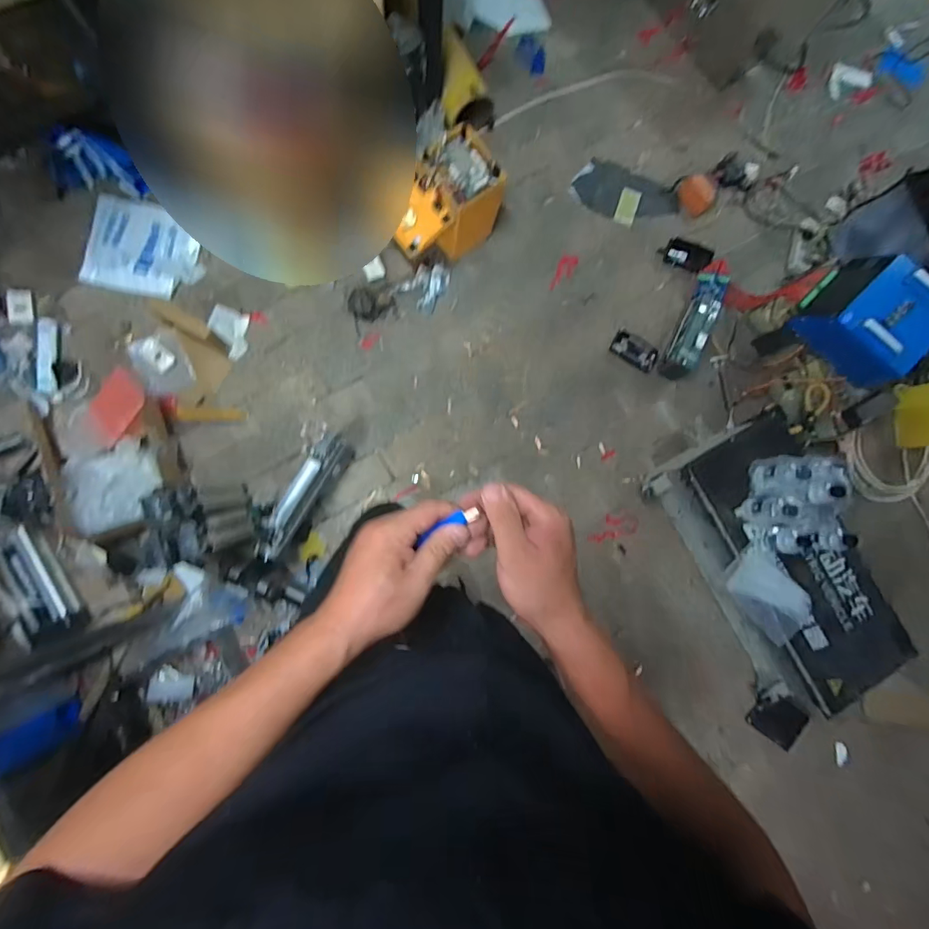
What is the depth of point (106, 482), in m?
1.169
